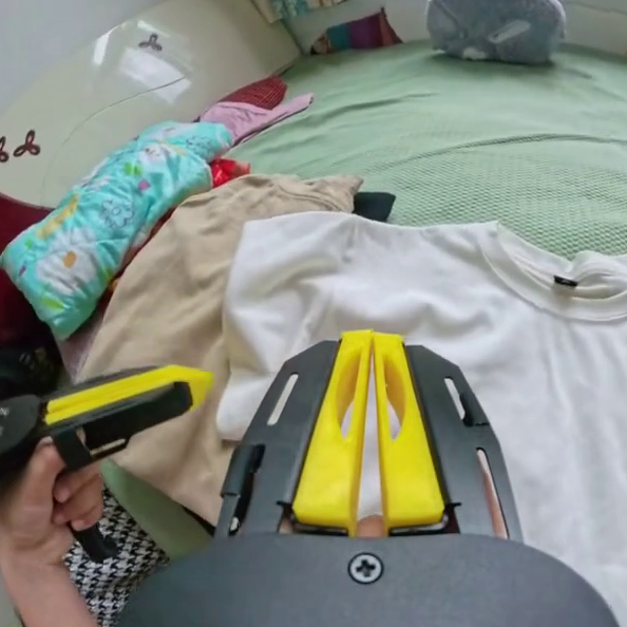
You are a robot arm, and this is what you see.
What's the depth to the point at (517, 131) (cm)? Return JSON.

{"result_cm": 41.7}

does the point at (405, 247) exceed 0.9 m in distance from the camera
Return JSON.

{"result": false}

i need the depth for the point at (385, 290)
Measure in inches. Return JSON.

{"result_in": 12.4}

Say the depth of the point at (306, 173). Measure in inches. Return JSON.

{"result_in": 23.9}

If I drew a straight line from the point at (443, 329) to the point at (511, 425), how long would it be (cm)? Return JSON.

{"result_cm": 11.9}

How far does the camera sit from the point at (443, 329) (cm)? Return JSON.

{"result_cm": 28.4}

